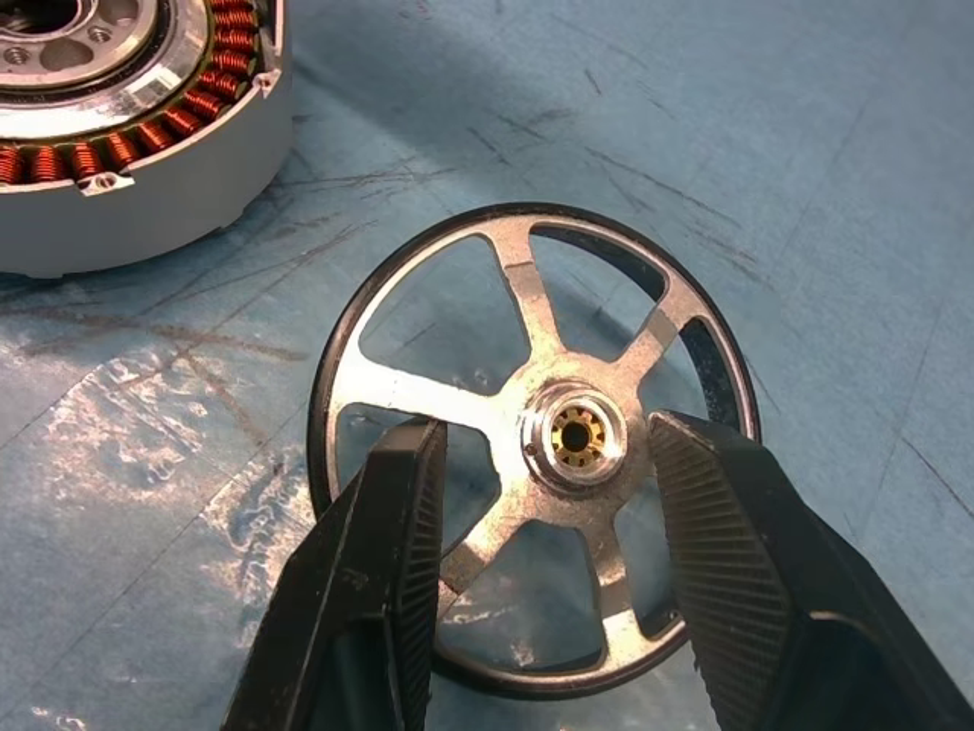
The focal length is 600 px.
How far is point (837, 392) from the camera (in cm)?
15.0
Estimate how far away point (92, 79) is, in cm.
10.8
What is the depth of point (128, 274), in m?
0.12
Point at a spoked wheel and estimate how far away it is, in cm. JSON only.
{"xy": [563, 427], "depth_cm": 9.8}
